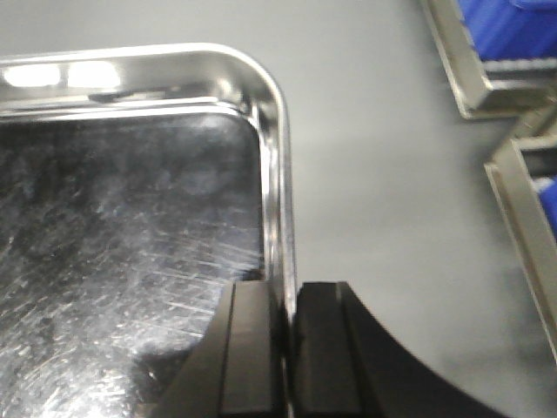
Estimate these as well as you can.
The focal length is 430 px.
(1) What's the depth of the silver tray at column 122, row 225 in this frame?
1. 10.3 cm
2. 14.5 cm
Solution: 2.
(2) Can you tell how far pixel column 27, row 155 is from the camera?
1. 15.4 cm
2. 7.9 cm
3. 29.8 cm
Solution: 1.
(3) Camera-to-pixel column 149, row 163 range?
1. 32.9 cm
2. 71.8 cm
3. 6.9 cm
4. 15.1 cm
Solution: 4.
